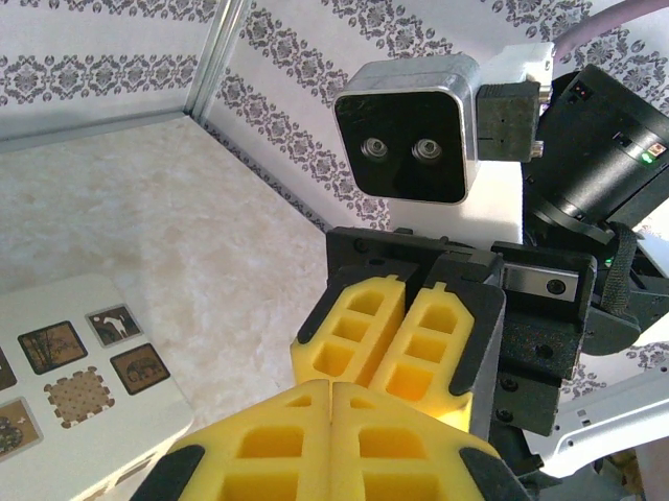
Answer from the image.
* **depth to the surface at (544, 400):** 14.9 cm
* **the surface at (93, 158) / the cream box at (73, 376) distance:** 40.3 cm
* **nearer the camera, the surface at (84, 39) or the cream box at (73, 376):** The cream box at (73, 376)
